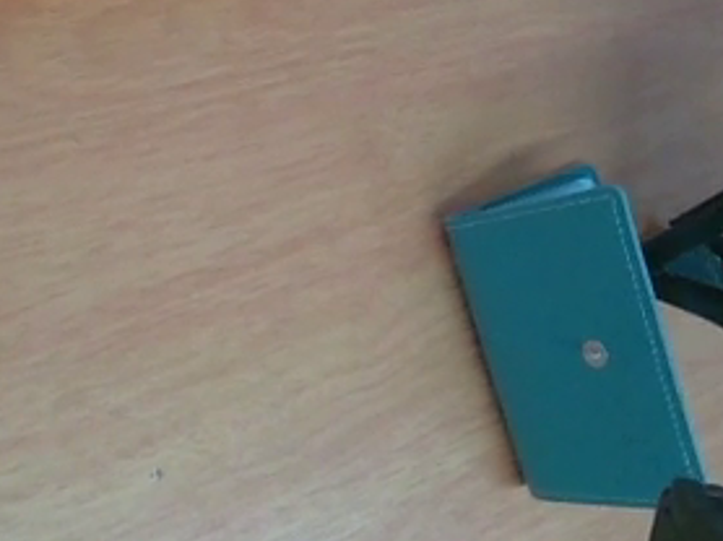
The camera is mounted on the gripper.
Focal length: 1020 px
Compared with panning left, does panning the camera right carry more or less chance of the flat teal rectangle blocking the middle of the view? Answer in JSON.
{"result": "more"}
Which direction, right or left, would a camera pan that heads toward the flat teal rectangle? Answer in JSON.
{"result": "right"}
